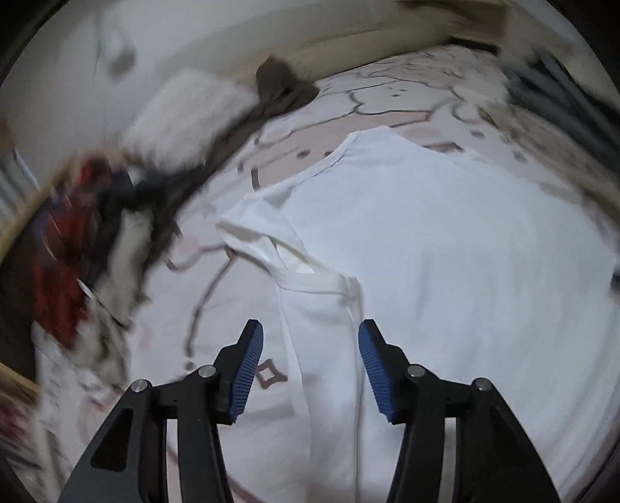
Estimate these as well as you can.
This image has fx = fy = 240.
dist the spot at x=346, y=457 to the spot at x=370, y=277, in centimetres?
13.0 centimetres
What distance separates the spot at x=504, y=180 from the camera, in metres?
0.167 metres
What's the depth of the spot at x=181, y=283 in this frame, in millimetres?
282 millimetres
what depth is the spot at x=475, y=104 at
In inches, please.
10.0 inches
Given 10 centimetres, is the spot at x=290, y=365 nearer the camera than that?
no
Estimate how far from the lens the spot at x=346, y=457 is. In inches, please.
4.3 inches
